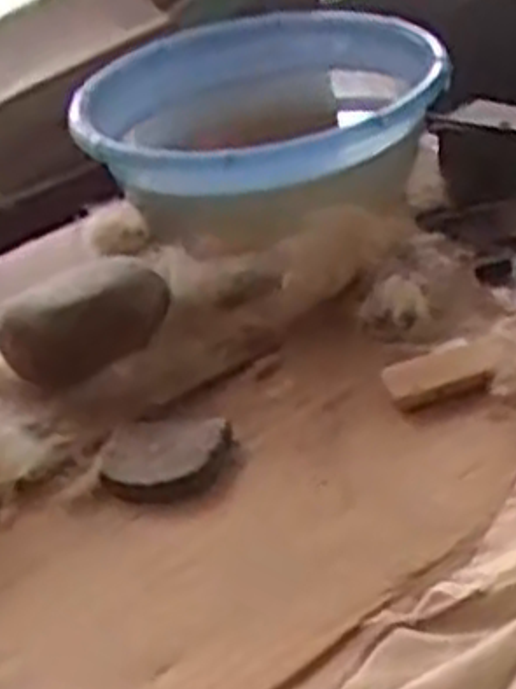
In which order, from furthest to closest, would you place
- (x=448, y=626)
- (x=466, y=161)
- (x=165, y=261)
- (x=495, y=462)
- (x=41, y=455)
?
(x=466, y=161) → (x=165, y=261) → (x=41, y=455) → (x=495, y=462) → (x=448, y=626)

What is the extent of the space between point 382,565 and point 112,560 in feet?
0.604

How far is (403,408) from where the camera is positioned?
840mm

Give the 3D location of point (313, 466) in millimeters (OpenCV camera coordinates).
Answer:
(39, 85, 819)

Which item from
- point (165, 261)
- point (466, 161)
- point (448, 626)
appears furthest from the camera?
point (466, 161)

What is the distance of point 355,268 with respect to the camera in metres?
0.968

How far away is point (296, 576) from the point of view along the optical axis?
71.2 cm

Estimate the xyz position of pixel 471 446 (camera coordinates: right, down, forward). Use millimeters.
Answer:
(144, 69, 786)

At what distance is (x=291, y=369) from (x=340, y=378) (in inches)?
1.65

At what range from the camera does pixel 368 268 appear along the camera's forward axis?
972 millimetres

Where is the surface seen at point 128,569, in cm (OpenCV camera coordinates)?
(-8.4, 14.6, 75.6)

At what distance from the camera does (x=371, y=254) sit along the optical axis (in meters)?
0.974

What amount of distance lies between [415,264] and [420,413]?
7.64 inches

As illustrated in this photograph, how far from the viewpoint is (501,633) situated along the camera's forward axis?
0.617m

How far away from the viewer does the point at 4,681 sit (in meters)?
0.685

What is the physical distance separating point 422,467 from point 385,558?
0.097 metres

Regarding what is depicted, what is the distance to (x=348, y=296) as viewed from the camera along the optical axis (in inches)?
38.61

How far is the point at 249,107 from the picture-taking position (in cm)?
128.8

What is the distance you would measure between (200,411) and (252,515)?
134mm

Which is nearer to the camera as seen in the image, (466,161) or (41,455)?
(41,455)

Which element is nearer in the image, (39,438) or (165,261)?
(39,438)

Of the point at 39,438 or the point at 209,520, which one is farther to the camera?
the point at 39,438

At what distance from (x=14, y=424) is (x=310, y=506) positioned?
251mm
